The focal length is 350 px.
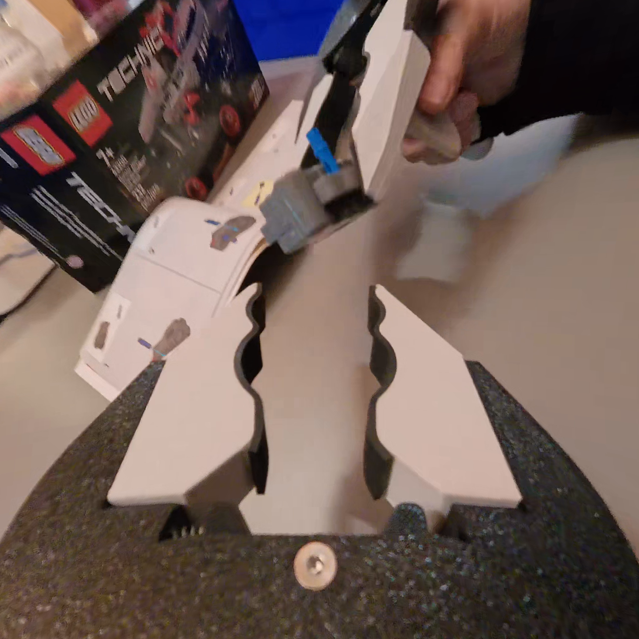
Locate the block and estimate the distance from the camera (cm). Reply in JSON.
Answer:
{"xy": [298, 210], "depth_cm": 13.0}

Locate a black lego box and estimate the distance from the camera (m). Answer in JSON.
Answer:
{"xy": [117, 142], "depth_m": 0.272}

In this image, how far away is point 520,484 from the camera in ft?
0.212

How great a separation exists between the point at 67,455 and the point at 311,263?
0.710 feet

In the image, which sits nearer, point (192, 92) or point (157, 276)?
point (157, 276)

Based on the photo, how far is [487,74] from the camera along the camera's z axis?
0.669 feet

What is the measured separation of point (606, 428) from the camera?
0.158 meters

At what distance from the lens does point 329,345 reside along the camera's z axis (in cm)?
22.6

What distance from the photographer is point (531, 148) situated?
0.262 metres

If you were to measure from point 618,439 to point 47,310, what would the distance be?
449mm

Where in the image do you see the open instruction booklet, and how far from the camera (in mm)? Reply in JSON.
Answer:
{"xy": [171, 278], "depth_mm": 266}

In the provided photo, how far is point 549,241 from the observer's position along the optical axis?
21.7 centimetres

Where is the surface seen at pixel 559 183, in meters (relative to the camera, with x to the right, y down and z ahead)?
(0.161, -0.091, 0.238)

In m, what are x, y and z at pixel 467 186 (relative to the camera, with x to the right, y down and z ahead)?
(0.109, -0.098, 0.262)

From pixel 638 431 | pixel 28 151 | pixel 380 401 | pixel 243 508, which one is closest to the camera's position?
pixel 380 401

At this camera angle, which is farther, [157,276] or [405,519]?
[157,276]

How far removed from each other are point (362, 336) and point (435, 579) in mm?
176

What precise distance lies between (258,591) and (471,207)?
26.1 centimetres

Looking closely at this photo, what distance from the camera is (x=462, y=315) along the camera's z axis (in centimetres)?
20.9

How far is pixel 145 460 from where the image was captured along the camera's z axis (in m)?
0.068
